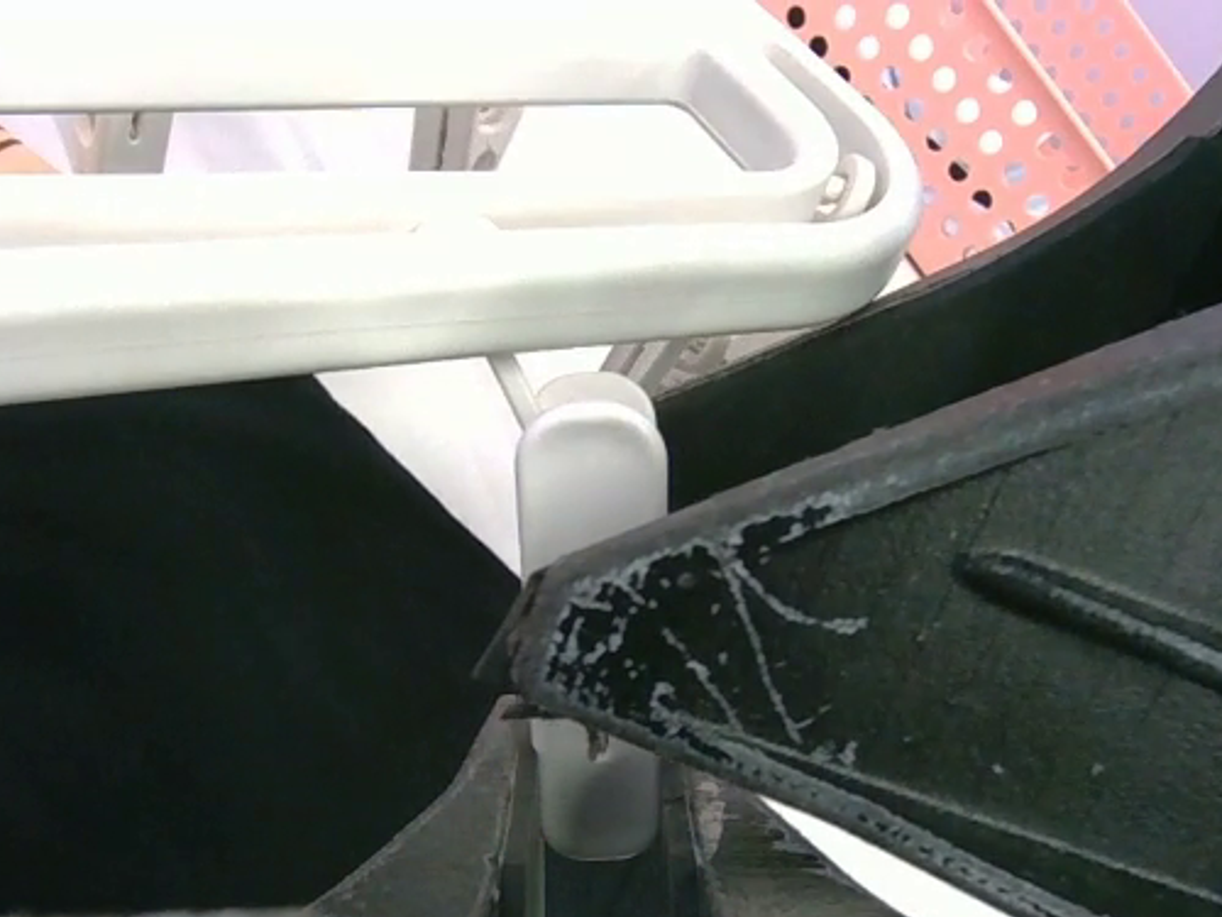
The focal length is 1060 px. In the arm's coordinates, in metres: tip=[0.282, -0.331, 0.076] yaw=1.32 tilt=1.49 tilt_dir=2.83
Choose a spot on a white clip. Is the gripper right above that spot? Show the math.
White clip: pixel (587, 465)
Going straight down, the gripper lands at: (608, 721)
Offset right in the picture: about -0.033 m
Offset up in the picture: about 0.000 m
Picture right, in the arm's axes = (cos(yaw), sin(yaw)) = (cos(1.32), sin(1.32)) = (0.248, 0.969)
Picture up, in the arm's axes = (-sin(yaw), cos(yaw)) = (-0.969, 0.248)
Move = offset right * picture right + offset up * picture up = -0.033 * (0.248, 0.969) + 0.000 * (-0.969, 0.248) = (-0.008, -0.032) m
New position = tip + move = (0.282, -0.331) + (-0.008, -0.032) = (0.274, -0.363) m
Distance to move = sqrt((-0.008)^2 + (-0.032)^2) = 0.033 m
Lined up (within 0.02 m)? 0.033 >= 0.02, so no
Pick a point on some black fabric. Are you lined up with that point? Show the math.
Black fabric: pixel (135, 610)
Going straight down, the gripper lands at: (608, 721)
Offset right in the picture: about -0.057 m
Offset up in the picture: about 0.030 m
Picture right, in the arm's axes = (cos(yaw), sin(yaw)) = (cos(1.32), sin(1.32)) = (0.248, 0.969)
Picture up, in the arm's axes = (-sin(yaw), cos(yaw)) = (-0.969, 0.248)
Move = offset right * picture right + offset up * picture up = -0.057 * (0.248, 0.969) + 0.030 * (-0.969, 0.248) = (-0.043, -0.048) m
New position = tip + move = (0.282, -0.331) + (-0.043, -0.048) = (0.239, -0.379) m
Distance to move = sqrt((-0.043)^2 + (-0.048)^2) = 0.064 m
Lined up (within 0.02 m)? 0.064 >= 0.02, so no
